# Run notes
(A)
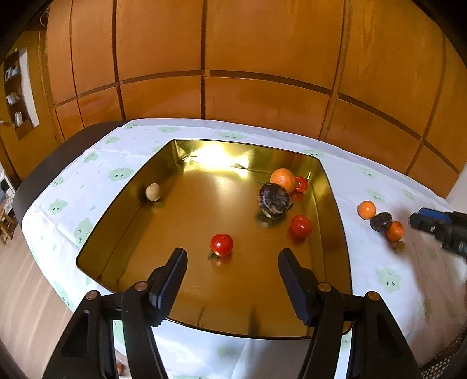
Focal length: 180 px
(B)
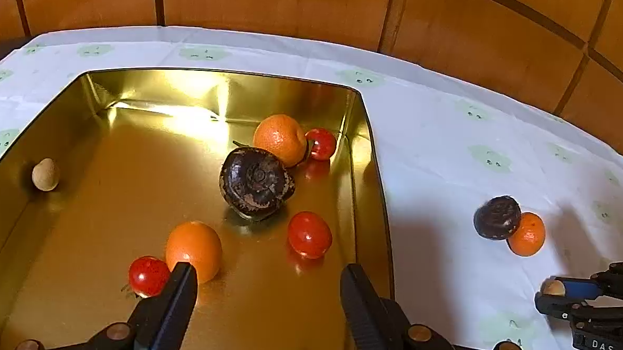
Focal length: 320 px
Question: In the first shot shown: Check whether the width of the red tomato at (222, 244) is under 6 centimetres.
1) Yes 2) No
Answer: 1) Yes

